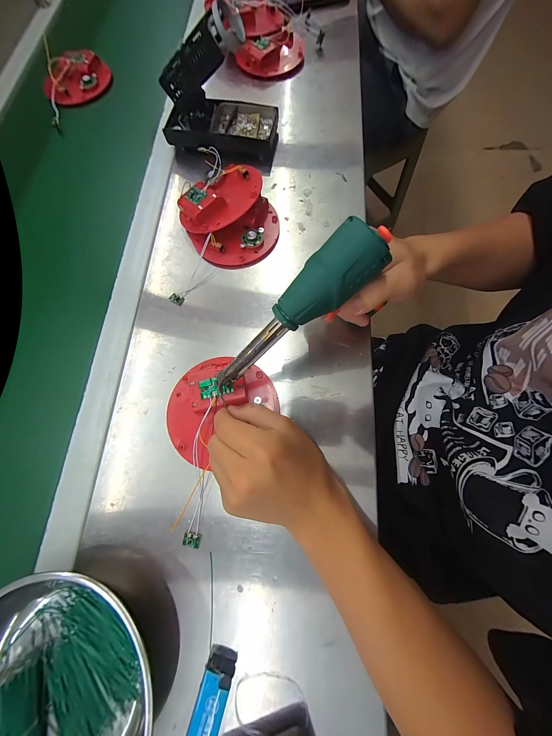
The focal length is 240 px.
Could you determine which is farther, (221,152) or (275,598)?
(221,152)

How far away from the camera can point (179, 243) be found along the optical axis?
33.4 centimetres

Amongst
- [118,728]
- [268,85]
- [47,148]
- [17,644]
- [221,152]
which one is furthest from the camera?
[47,148]

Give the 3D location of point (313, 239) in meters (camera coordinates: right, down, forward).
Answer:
(0.052, -0.177, 0.326)

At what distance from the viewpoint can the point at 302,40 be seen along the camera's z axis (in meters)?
0.426

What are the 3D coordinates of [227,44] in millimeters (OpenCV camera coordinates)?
(-59, -386, 280)

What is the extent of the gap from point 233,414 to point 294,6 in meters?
0.792

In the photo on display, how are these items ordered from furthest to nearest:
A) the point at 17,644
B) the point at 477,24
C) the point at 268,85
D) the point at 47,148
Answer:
1. the point at 47,148
2. the point at 477,24
3. the point at 268,85
4. the point at 17,644

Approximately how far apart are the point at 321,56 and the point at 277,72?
3.66 inches

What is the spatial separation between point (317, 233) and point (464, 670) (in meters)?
0.444

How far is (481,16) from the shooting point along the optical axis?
482 mm

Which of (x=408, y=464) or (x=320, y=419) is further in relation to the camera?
(x=320, y=419)

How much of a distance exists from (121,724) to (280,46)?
35.72 inches

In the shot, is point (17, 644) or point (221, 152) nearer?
point (17, 644)

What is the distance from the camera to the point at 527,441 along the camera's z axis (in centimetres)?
21.4

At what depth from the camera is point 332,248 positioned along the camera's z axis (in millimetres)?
160

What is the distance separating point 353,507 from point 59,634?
11.40 inches

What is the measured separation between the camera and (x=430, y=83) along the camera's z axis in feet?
1.918

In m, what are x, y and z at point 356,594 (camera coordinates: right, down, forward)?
(0.059, 0.168, 0.177)

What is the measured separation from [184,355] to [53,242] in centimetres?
76.4

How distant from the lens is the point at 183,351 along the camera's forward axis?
11.40 inches

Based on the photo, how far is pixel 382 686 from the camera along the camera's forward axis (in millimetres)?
171

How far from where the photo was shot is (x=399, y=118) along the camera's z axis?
0.648 m
